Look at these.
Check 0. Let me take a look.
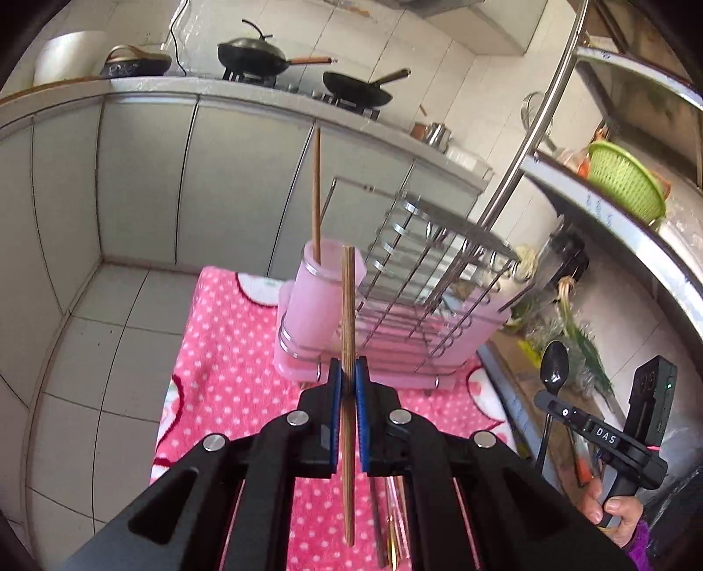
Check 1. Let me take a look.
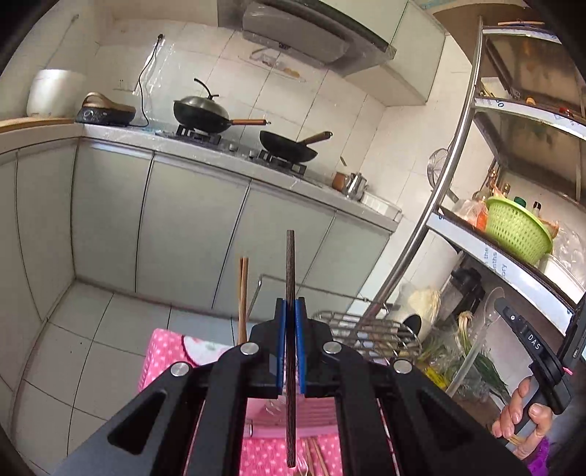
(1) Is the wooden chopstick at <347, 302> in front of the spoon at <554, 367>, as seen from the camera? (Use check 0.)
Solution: yes
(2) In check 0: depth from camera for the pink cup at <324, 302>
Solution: about 25.2 centimetres
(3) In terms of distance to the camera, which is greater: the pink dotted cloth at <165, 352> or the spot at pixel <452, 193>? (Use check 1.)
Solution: the spot at pixel <452, 193>
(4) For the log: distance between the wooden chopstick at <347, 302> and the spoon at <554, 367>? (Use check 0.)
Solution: about 24.5 centimetres
